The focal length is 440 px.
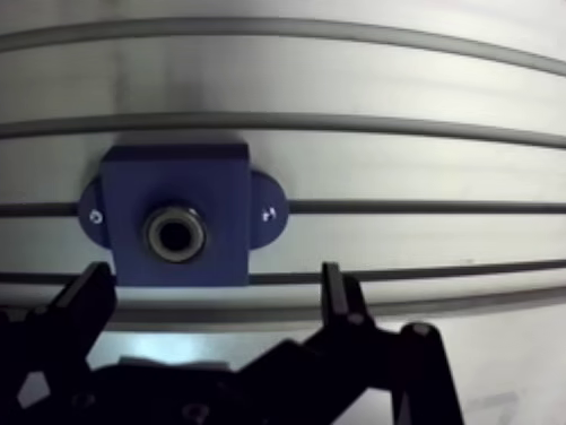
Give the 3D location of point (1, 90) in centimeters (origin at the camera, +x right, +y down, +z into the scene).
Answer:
(-15.6, -6.8, 19.6)

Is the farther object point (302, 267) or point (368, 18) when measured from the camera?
point (302, 267)

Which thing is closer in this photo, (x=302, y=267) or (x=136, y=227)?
(x=136, y=227)

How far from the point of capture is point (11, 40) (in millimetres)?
190

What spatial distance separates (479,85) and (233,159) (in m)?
0.147

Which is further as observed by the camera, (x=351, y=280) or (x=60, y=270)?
(x=60, y=270)

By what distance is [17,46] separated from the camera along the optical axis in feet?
0.629

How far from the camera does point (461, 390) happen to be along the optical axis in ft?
1.080

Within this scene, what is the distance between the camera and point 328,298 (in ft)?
0.455

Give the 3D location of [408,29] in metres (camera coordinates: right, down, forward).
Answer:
(0.066, -0.097, 0.209)

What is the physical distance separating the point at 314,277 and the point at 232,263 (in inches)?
2.68

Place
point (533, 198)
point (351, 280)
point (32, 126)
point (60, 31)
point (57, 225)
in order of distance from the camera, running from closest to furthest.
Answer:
point (351, 280) < point (60, 31) < point (32, 126) < point (57, 225) < point (533, 198)

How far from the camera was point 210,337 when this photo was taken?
26.9cm

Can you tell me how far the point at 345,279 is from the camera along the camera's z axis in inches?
6.04

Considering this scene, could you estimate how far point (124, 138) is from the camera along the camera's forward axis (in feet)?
0.721

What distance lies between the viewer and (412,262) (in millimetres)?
274

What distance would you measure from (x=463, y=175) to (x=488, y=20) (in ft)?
0.315

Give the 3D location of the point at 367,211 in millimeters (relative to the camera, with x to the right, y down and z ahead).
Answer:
(51, 0, 256)

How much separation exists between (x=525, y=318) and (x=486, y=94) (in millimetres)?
186

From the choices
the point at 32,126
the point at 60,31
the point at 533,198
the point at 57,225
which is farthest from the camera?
the point at 533,198

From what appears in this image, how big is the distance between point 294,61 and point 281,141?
1.72 inches

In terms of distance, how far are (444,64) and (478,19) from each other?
0.113 feet

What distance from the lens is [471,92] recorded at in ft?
0.740
